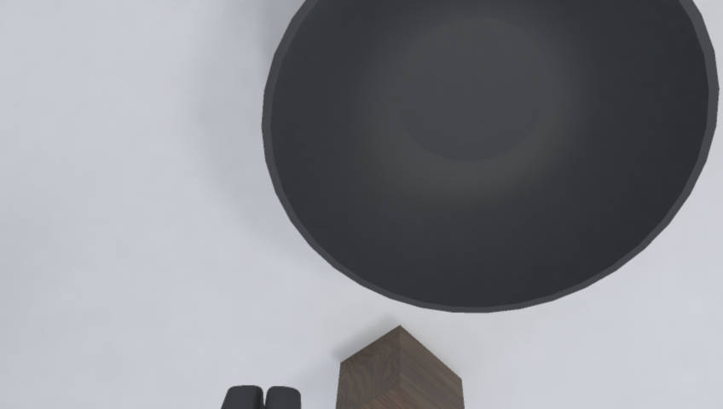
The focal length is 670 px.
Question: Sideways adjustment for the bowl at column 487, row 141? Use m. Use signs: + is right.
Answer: 0.067

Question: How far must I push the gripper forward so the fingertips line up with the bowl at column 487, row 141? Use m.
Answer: 0.146

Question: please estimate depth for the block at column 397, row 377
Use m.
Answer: 0.296

